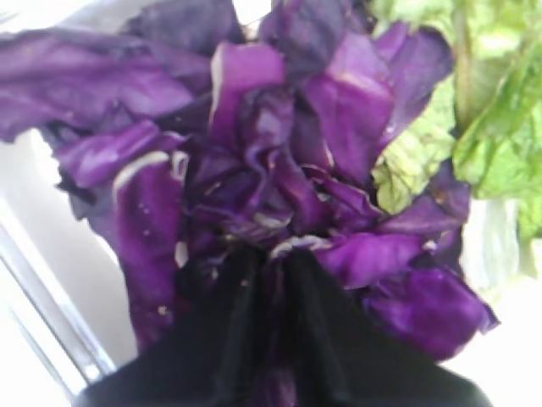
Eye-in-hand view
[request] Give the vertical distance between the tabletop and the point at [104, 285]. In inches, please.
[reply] 0.0 inches
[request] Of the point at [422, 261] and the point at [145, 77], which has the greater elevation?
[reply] The point at [145, 77]
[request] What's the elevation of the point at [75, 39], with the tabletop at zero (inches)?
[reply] 1.3 inches
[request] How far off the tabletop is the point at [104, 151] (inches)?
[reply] 1.5 inches
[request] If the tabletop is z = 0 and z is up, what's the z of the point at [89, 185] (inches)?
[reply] 1.5 inches
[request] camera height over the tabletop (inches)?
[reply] 4.5 inches
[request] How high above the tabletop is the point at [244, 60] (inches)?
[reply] 1.2 inches
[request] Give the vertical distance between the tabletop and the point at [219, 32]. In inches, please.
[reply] 0.8 inches
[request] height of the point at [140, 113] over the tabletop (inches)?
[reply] 1.2 inches
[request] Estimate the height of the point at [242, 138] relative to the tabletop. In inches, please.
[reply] 1.2 inches
